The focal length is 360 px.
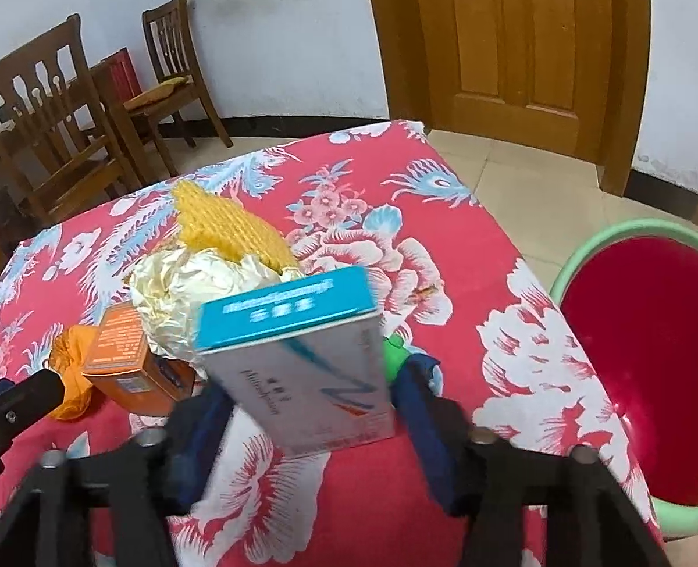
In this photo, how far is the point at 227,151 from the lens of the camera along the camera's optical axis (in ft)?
5.706

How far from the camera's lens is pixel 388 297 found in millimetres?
205

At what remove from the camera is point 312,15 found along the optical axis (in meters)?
1.138

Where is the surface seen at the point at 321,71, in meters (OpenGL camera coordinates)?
(-0.102, 0.907, -1.334)

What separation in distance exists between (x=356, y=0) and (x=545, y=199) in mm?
990

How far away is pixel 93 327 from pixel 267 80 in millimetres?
1638

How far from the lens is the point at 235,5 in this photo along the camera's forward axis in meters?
1.195

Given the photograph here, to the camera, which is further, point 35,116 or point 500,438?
point 35,116

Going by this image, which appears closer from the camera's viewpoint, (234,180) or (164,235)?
(164,235)

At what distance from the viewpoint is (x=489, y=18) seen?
39.64 inches

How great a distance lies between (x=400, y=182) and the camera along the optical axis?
28.7 cm

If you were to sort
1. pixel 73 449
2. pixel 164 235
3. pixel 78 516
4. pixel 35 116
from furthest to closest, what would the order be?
pixel 35 116, pixel 164 235, pixel 73 449, pixel 78 516

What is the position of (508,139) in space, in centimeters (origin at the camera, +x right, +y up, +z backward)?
(69.6, 60.8, -134.4)

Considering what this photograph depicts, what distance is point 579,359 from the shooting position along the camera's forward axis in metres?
0.156

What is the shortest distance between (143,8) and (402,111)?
1616 mm

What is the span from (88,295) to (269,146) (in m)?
1.581

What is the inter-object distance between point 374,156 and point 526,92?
1262 millimetres

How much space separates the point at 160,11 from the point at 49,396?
2017 millimetres

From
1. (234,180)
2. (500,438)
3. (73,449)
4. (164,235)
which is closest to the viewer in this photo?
(500,438)

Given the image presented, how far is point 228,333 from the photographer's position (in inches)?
3.47

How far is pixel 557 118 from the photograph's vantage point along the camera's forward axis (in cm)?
115.5

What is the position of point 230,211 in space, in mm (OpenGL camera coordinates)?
(-68, 41, -196)

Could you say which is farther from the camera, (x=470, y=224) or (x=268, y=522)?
(x=470, y=224)
